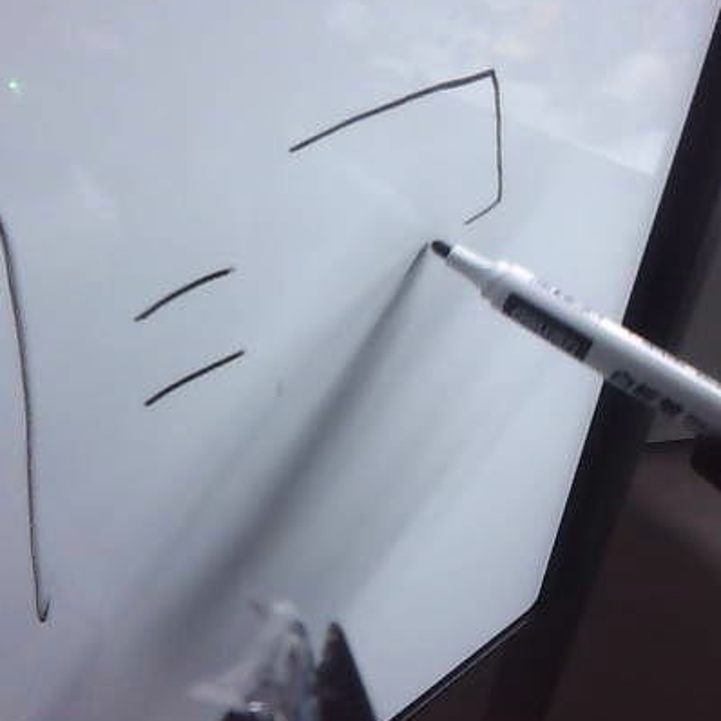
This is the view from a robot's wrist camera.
the marker pen horizontal side vs hand: right
the marker pen forward separation from the gripper tips along the approach axis (mm): 135
